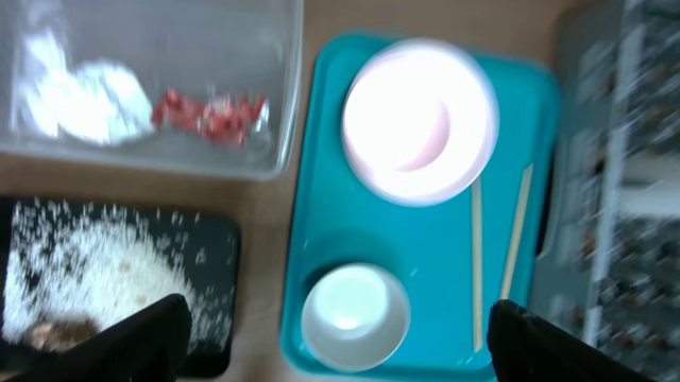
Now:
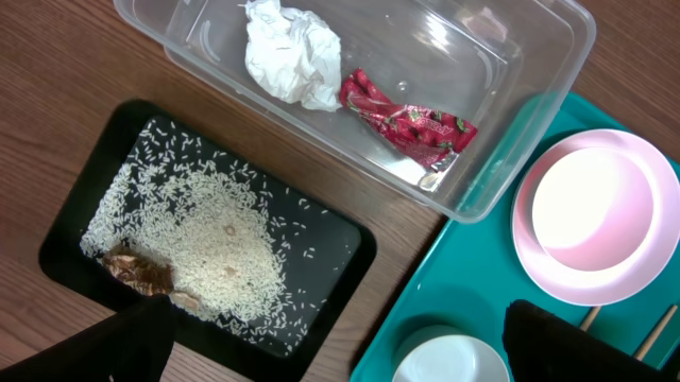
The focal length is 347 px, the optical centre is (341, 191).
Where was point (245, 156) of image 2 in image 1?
[111, 200]
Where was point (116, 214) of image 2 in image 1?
[23, 297]
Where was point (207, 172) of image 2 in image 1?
[84, 228]
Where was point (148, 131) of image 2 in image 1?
[18, 217]
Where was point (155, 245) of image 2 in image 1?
[69, 307]
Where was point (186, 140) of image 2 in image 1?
[54, 211]
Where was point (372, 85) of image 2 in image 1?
[183, 98]
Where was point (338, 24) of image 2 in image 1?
[136, 63]
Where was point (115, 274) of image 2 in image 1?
[39, 346]
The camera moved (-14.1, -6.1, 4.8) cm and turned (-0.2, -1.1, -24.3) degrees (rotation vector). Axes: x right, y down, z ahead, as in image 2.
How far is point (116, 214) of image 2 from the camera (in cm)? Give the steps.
In image 1: (23, 297)
Lens distortion: small
With the camera's turn undone = (23, 297) rotated by (0.2, 1.1, 24.3) degrees = (20, 158)
Parallax in x = 20 - 116 = -96 px
Pixels from centre = 20 - 341 = -321 px
Depth = (focal length * move right - pixels from centre * move ahead) / parallax = (347 * (-14.1) - (-321) * 4.8) / (-96) = (-4892.7 - (-1540.8)) / (-96) = -3351.9 / (-96) = 34.9 cm
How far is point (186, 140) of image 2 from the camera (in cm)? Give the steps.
In image 1: (54, 211)
Lens distortion: small
With the camera's turn undone = (54, 211) rotated by (0.2, 1.1, 24.3) degrees = (82, 93)
Parallax in x = 82 - 186 = -104 px
Pixels from centre = 82 - 341 = -259 px
Depth = (focal length * move right - pixels from centre * move ahead) / parallax = (347 * (-14.1) - (-259) * 4.8) / (-104) = (-4892.7 - (-1243.2)) / (-104) = -3649.5 / (-104) = 35.1 cm
